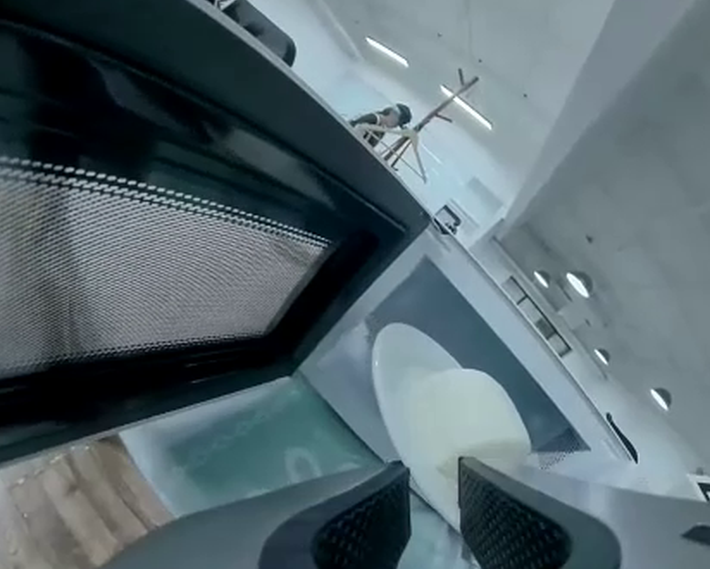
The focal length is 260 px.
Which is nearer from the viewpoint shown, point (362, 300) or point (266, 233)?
point (266, 233)

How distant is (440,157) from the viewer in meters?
4.78

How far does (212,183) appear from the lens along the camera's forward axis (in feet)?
0.39

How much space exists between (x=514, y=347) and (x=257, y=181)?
23.2cm

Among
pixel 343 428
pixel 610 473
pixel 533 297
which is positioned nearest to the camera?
pixel 610 473

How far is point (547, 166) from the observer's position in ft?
6.40

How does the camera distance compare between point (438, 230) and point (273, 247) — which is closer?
point (273, 247)

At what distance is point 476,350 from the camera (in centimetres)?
22.2

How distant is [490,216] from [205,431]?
5414 millimetres

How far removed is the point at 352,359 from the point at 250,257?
167mm

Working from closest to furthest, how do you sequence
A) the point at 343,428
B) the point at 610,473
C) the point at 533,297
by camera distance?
1. the point at 610,473
2. the point at 343,428
3. the point at 533,297

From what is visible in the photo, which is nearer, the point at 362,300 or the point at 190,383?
the point at 190,383

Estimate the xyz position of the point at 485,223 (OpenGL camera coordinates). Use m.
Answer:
(2.462, 1.289, -4.687)

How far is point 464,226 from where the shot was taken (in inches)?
190.76

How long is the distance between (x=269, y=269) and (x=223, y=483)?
0.599 feet

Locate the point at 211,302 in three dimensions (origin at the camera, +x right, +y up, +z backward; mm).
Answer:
(-96, -9, -174)

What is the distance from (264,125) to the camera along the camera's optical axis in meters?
0.10

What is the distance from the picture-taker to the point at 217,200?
0.416 ft

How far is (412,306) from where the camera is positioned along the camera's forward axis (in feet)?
0.82

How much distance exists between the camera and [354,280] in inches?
9.66

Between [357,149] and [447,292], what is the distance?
0.497ft

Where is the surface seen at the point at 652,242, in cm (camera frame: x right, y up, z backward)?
(350.0, 75.2, -190.2)

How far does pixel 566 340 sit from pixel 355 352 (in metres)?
6.71
